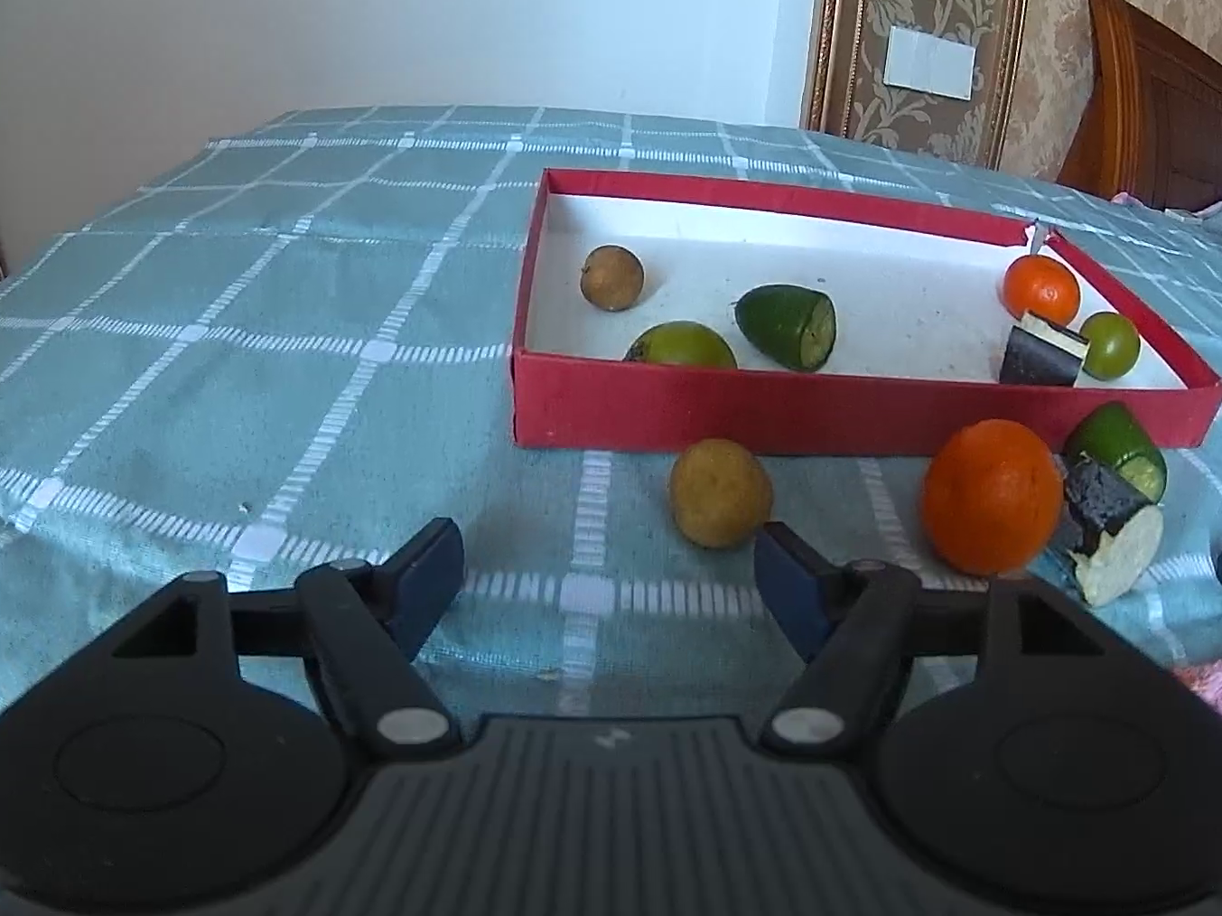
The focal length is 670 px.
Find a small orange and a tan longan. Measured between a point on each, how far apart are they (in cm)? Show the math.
Small orange: pixel (1041, 286), depth ≈ 29.1 cm
Tan longan: pixel (718, 491), depth ≈ 16.4 cm
Difference in the image plane ≈ 20.6 cm
Depth difference = 29.1 - 16.4 = 12.7 cm
Distance = √(difference in the image plane² + depth difference²) = √(20.6² + 12.7²) = 24.2 cm
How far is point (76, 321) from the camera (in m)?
0.247
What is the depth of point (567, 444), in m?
0.201
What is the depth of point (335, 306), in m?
0.271
